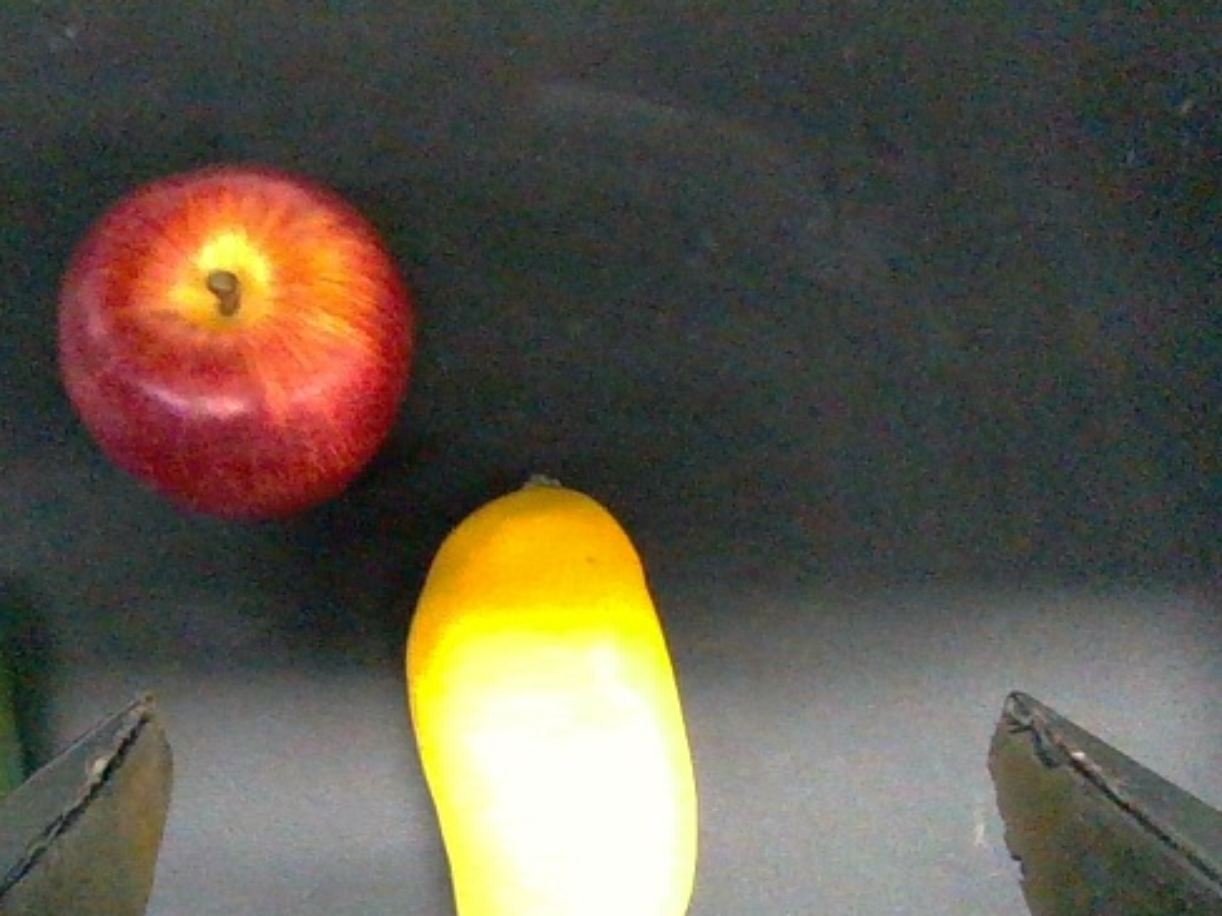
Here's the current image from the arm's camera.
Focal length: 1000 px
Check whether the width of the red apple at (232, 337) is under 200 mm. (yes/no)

Yes.

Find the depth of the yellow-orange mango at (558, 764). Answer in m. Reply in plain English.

The depth of the yellow-orange mango at (558, 764) is 0.202 m.

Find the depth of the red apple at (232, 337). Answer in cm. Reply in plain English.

Looking through the camera, the red apple at (232, 337) is about 21.4 cm away.

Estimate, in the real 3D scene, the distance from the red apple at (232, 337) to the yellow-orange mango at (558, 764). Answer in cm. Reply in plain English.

As the crow flies, the red apple at (232, 337) to the yellow-orange mango at (558, 764) is 11.3 cm.

